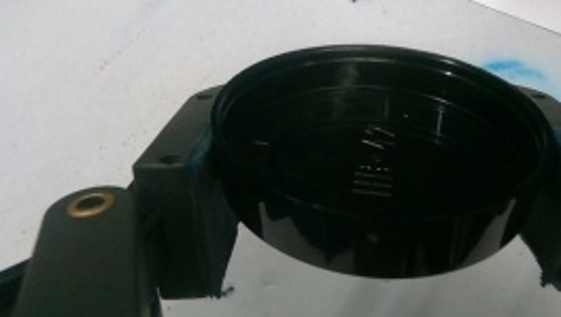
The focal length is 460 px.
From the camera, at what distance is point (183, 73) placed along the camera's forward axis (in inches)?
7.71

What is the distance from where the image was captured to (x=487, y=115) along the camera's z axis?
0.088 meters

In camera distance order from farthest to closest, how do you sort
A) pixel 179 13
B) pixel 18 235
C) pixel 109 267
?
pixel 179 13, pixel 18 235, pixel 109 267

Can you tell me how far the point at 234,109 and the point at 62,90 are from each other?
0.146 m

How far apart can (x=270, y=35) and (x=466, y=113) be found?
11.9cm

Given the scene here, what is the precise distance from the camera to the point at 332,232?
0.062 metres

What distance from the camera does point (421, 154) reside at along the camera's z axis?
9.2 centimetres

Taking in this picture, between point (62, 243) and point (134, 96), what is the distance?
139mm

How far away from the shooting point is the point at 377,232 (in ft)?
0.196

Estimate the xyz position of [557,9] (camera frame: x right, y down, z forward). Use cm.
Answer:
(10.6, -5.7, 16.2)

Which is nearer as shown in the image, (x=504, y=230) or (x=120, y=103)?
(x=504, y=230)

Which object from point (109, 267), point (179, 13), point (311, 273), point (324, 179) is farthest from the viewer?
point (179, 13)

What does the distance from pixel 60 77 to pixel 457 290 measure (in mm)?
183

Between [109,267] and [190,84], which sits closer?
[109,267]

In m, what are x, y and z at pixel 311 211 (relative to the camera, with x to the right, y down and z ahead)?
(0.004, 0.007, 0.062)

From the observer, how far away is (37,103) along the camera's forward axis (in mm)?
209

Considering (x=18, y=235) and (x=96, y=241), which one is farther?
(x=18, y=235)

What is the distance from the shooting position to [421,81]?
9.4 centimetres

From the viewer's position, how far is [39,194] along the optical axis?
0.185 metres

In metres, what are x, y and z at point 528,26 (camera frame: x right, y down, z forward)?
(0.094, -0.050, 0.162)

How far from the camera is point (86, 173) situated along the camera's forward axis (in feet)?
0.604

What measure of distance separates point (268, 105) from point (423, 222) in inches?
1.83

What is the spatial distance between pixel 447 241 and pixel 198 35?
6.60 inches
